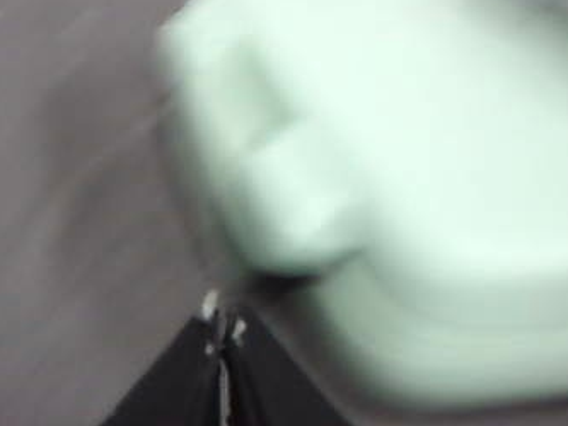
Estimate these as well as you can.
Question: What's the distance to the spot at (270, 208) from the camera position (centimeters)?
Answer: 25.6

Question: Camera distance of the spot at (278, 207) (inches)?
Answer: 10.0

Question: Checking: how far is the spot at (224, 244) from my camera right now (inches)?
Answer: 13.0

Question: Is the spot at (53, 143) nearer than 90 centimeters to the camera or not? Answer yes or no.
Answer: Yes.

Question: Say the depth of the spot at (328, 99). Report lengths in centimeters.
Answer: 28.9

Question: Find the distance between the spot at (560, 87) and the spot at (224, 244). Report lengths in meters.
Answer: 0.151

